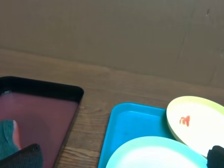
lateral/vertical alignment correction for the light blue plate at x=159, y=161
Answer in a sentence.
To center the light blue plate at x=159, y=161 on the tool axis, the gripper moves 5.8 cm to the right and 16.2 cm down.
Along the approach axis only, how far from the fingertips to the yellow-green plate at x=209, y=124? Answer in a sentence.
The axial distance from the jaws to the yellow-green plate at x=209, y=124 is 25.7 cm.
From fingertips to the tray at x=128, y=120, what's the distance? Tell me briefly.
Distance from the fingertips to the tray at x=128, y=120: 28.1 cm.
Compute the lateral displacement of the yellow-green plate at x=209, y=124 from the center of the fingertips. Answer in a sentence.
Compared with the fingertips, the yellow-green plate at x=209, y=124 sits off to the side by 19.7 cm to the right.
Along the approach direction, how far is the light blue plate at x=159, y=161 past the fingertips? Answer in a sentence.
Projected onto the approach axis, the distance from the fingertips to the light blue plate at x=159, y=161 comes to 14.1 cm.
